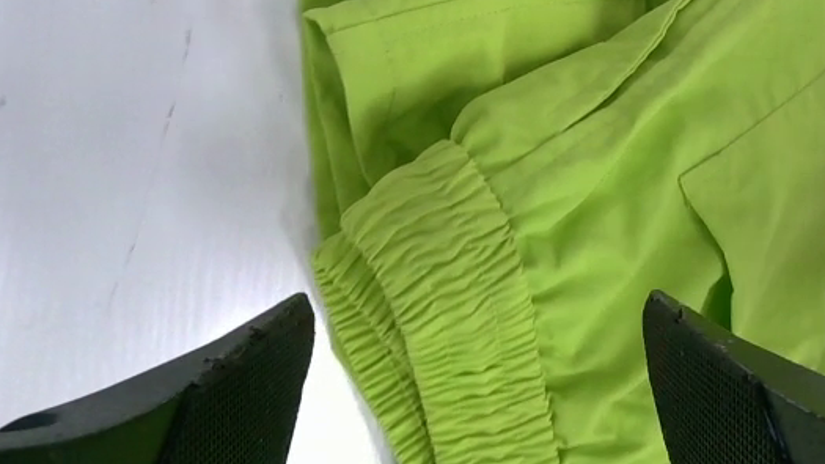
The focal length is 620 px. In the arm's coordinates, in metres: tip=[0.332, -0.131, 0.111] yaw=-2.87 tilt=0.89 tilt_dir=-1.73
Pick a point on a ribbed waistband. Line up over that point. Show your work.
Ribbed waistband: at (420, 276)
Going straight down, the gripper lands at: (411, 278)
Error right in the picture ≈ 0.002 m
Error up in the picture ≈ 0.000 m
Picture right, in the arm's axes = (cos(yaw), sin(yaw)) = (cos(-2.87), sin(-2.87)) = (-0.963, -0.268)
Picture up, in the arm's axes = (-sin(yaw), cos(yaw)) = (0.268, -0.963)
Move = error right * picture right + error up * picture up = 0.002 * (-0.963, -0.268) + 0.000 * (0.268, -0.963) = (-0.002, -0.001) m
Goal = tip + move = (0.332, -0.131) + (-0.002, -0.001) = (0.330, -0.132) m
Length of the move = sqrt((-0.002)^2 + (-0.001)^2) = 0.002 m
Lined up before the move (within 0.02 m)? 0.002 < 0.02, so yes
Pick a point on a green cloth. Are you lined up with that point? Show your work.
Green cloth: at (577, 107)
Going straight down, the gripper lands at: (411, 278)
Error right in the picture ≈ 0.058 m
Error up in the picture ≈ 0.051 m
Picture right, in the arm's axes = (cos(yaw), sin(yaw)) = (cos(-2.87), sin(-2.87)) = (-0.963, -0.268)
Picture up, in the arm's axes = (-sin(yaw), cos(yaw)) = (0.268, -0.963)
Move = error right * picture right + error up * picture up = 0.058 * (-0.963, -0.268) + 0.051 * (0.268, -0.963) = (-0.042, -0.065) m
Goal = tip + move = (0.332, -0.131) + (-0.042, -0.065) = (0.290, -0.196) m
Length of the move = sqrt((-0.042)^2 + (-0.065)^2) = 0.077 m
Lined up (within 0.02 m)? 0.077 >= 0.02, so no
